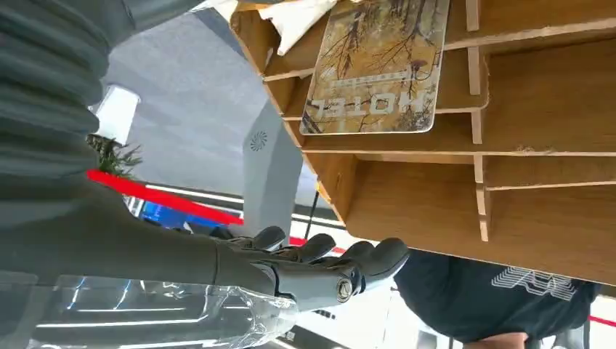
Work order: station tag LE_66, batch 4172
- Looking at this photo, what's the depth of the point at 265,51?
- ~159 mm
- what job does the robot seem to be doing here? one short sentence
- It seems to be reaching to pick up or place a card at a wooden shelf.
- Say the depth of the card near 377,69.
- ~118 mm
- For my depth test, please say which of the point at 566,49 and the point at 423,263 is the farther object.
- the point at 423,263
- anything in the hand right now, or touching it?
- Nothing, it looks empty
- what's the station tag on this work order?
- LE_66
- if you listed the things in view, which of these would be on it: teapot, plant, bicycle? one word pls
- Plant
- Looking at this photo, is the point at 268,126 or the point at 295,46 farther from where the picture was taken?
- the point at 268,126
